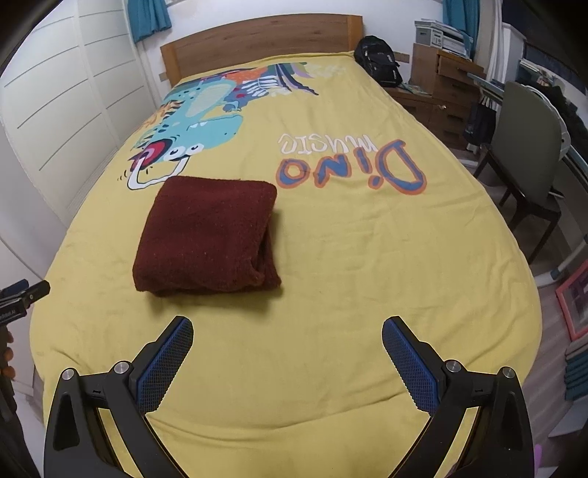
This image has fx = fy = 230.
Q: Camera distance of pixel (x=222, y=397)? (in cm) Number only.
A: 26.4
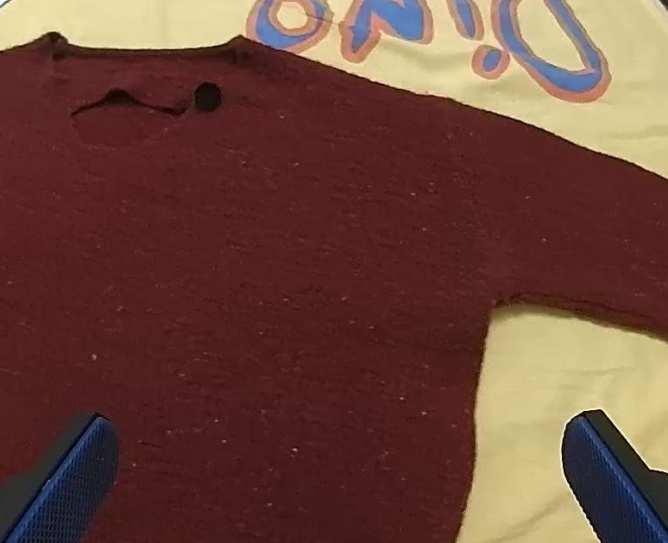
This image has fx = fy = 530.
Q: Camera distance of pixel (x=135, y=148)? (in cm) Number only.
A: 36.0
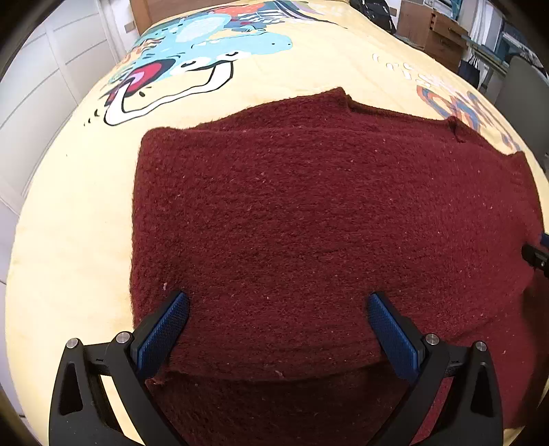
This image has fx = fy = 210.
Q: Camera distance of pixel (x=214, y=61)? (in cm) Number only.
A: 28.1
